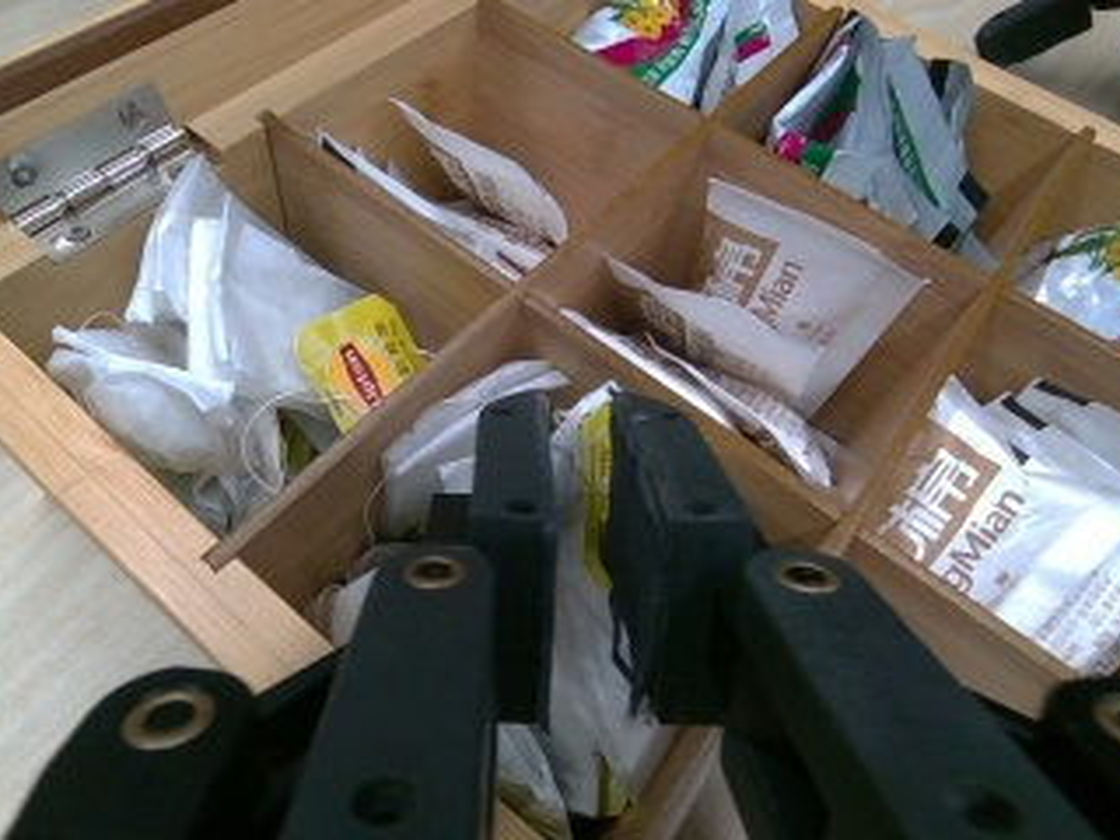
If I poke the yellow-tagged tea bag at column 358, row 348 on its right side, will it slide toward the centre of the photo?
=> no
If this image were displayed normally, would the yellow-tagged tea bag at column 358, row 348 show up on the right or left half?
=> left
